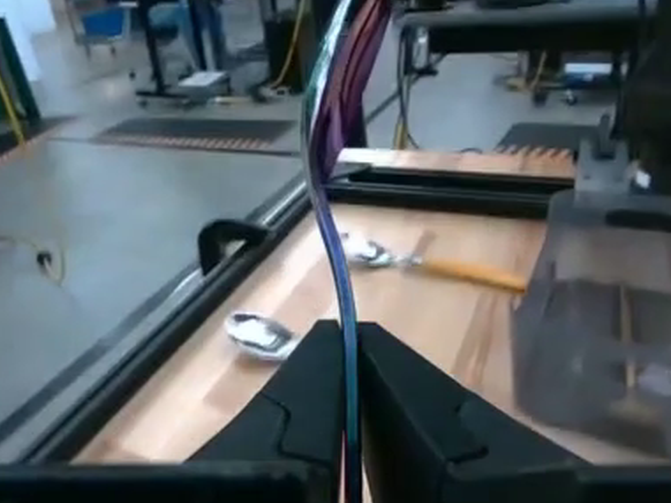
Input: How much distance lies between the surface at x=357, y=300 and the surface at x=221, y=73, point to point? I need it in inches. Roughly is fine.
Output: About 173 in apart.
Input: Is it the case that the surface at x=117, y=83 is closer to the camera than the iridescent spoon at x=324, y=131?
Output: no
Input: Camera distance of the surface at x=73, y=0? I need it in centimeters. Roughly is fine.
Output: Maybe 544 cm.
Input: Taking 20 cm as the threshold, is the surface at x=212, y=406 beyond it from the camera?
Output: yes
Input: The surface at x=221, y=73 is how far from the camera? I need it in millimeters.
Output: The surface at x=221, y=73 sits about 4525 mm away.
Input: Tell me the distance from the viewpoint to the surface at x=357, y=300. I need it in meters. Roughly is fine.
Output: About 0.51 m.
